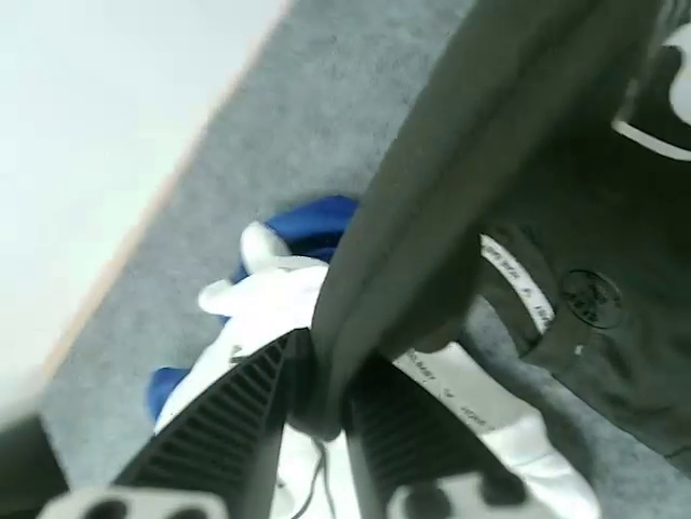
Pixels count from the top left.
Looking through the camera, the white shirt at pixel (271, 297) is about 28.6cm away.
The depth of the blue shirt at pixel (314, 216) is 30.7cm.
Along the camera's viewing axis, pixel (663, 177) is 21.1cm out.
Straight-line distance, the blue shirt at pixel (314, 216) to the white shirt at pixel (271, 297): 5.9cm.
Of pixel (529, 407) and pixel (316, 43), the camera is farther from pixel (316, 43).
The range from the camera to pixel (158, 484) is 8.0cm.
